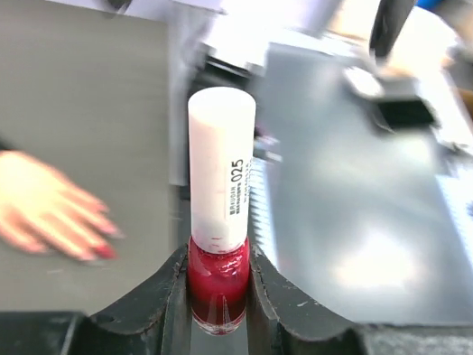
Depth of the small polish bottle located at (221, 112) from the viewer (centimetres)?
~7.3 cm.
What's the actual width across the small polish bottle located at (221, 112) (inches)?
~0.6 in.
